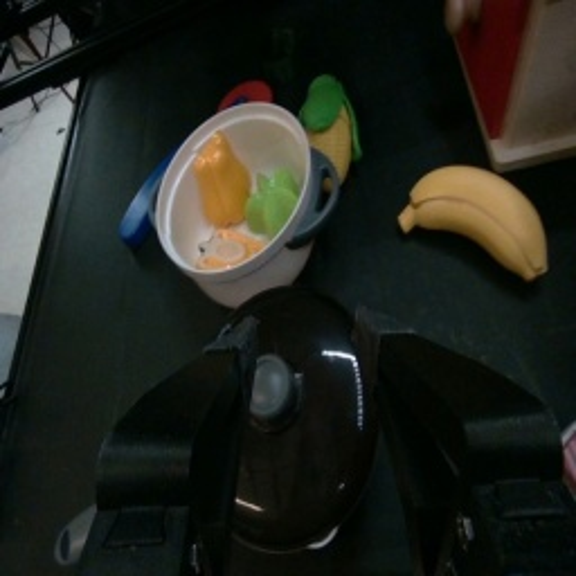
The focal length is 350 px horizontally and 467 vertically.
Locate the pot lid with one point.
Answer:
[275,417]

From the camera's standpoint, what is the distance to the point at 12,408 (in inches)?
12.49

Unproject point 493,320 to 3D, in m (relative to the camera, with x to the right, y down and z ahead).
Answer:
(0.137, 0.017, 0.235)

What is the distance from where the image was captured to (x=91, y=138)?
0.471m

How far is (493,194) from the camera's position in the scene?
0.241 metres

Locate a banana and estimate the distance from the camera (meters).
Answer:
[478,221], 0.247 meters

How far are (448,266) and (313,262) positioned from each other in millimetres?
103

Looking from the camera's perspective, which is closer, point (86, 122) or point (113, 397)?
point (113, 397)

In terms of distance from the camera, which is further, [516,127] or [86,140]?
[86,140]

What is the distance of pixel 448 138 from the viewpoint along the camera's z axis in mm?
308

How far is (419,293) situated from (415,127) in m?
0.133

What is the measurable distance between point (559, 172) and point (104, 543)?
329mm

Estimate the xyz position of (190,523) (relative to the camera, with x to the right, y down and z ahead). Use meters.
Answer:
(-0.020, 0.035, 0.070)

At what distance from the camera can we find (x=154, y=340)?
1.002 ft

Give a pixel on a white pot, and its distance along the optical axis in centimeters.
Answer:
[237,192], 29.3 centimeters

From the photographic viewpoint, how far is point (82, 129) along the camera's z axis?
0.486 meters

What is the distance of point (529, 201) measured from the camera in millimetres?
263

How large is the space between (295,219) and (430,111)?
17.6cm

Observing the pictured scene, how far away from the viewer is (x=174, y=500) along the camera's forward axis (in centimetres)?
7.0
